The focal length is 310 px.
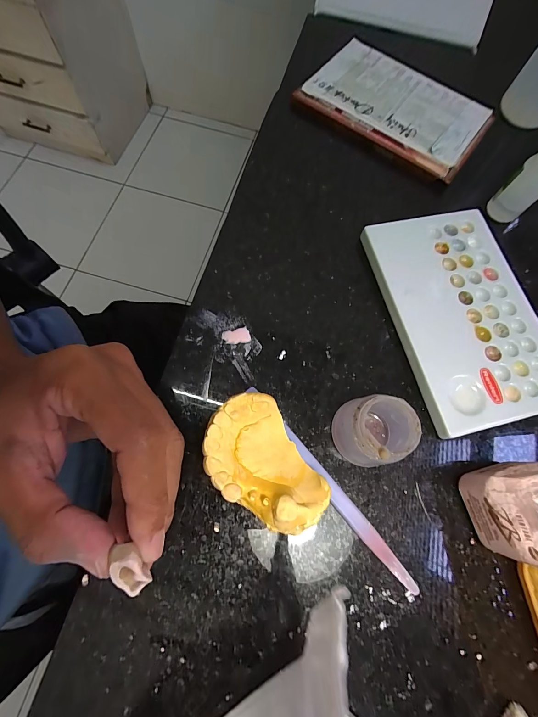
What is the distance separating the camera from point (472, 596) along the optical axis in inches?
6.49

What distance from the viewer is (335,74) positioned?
26.8 cm

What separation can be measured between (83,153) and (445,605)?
5.329 feet

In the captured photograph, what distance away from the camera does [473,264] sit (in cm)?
21.8

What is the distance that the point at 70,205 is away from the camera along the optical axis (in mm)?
1366

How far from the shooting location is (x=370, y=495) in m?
0.18

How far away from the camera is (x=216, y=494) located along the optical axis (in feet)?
0.57

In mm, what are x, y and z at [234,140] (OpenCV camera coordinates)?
(-149, -934, 1310)

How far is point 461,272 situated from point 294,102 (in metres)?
0.21

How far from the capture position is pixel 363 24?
15.41 inches

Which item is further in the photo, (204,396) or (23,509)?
(204,396)

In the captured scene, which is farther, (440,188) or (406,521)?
(440,188)

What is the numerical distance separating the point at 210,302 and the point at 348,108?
20.9cm

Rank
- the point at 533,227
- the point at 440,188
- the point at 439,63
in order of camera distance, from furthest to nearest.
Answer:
the point at 439,63 → the point at 533,227 → the point at 440,188

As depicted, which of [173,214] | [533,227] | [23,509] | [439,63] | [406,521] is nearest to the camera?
[23,509]

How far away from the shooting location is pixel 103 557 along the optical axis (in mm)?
108

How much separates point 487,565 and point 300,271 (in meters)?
0.21

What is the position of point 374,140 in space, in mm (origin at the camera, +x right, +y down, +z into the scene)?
(88, -182, 255)

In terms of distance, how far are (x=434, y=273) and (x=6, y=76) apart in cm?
149.8

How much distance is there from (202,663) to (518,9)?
0.67 meters

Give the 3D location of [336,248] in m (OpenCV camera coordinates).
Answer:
(0.052, -0.084, 0.232)

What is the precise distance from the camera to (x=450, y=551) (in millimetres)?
172

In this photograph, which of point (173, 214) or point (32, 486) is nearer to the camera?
point (32, 486)
